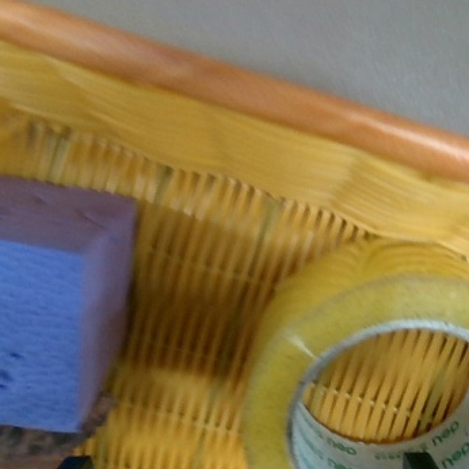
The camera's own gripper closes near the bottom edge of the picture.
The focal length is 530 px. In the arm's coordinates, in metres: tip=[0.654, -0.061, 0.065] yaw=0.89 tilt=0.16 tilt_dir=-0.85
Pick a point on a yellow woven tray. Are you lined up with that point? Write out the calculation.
Yellow woven tray: at (256, 147)
Going straight down, the gripper lands at: (253, 441)
Gap right in the image ≈ 0.004 m
Gap up in the image ≈ 0.096 m
Image right, in the arm's axes = (cos(yaw), sin(yaw)) = (cos(0.89), sin(0.89)) = (0.629, 0.777)
Image up, in the arm's axes = (-sin(yaw), cos(yaw)) = (-0.777, 0.629)
Move = gap right × image right + gap up × image up = 0.004 × (0.629, 0.777) + 0.096 × (-0.777, 0.629) = (-0.072, 0.063) m
New position = tip + move = (0.654, -0.061) + (-0.072, 0.063) = (0.582, 0.002) m
Distance to move = √((-0.072)² + 0.063²) = 0.096 m
Lined up (within 0.02 m)? 0.096 ≥ 0.02, so no
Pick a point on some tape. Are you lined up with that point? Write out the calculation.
Tape: at (411, 404)
Going straight down, the gripper lands at: (253, 441)
Gap right in the image ≈ 0.062 m
Gap up in the image ≈ -0.011 m (as if seen from straight overhead; perspective puts the point's pixel above the landing spot)
Image right, in the arm's axes = (cos(yaw), sin(yaw)) = (cos(0.89), sin(0.89)) = (0.629, 0.777)
Image up, in the arm's axes = (-sin(yaw), cos(yaw)) = (-0.777, 0.629)
Move = gap right × image right + gap up × image up = 0.062 × (0.629, 0.777) + (-0.011) × (-0.777, 0.629) = (0.048, 0.041) m
New position = tip + move = (0.654, -0.061) + (0.048, 0.041) = (0.702, -0.020) m
Distance to move = √(0.048² + 0.041²) = 0.063 m
Lined up (within 0.02 m)? 0.063 ≥ 0.02, so no
